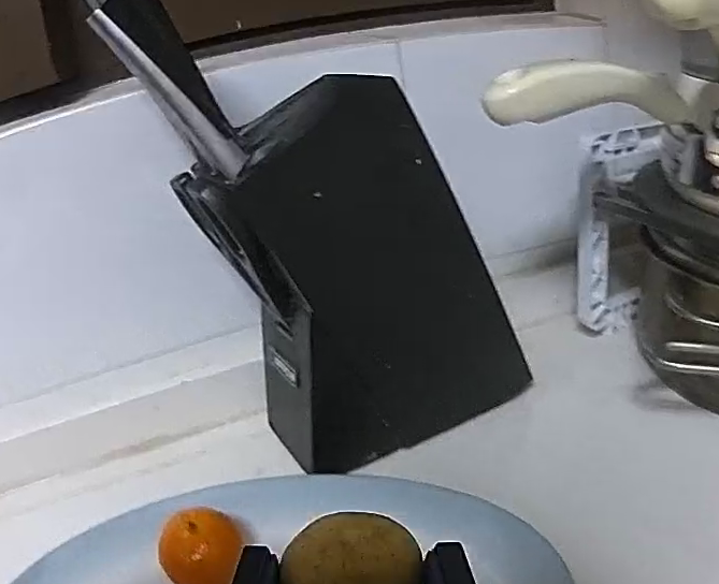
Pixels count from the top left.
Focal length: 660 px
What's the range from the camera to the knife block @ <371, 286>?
Approximately 36.5 centimetres.
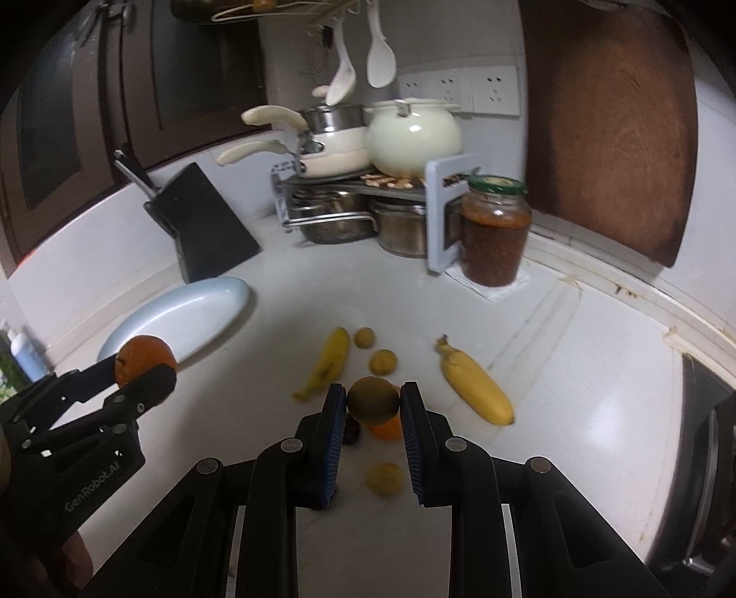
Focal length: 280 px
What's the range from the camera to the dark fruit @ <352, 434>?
Approximately 21.7 centimetres.
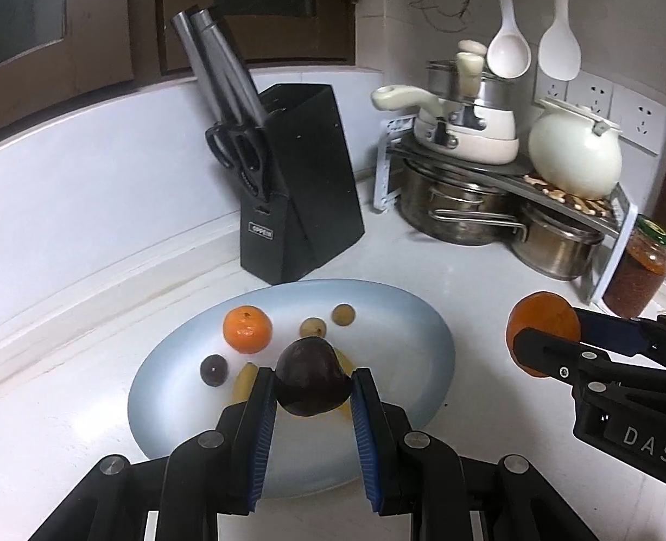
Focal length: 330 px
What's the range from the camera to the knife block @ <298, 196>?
Approximately 35.1 centimetres.
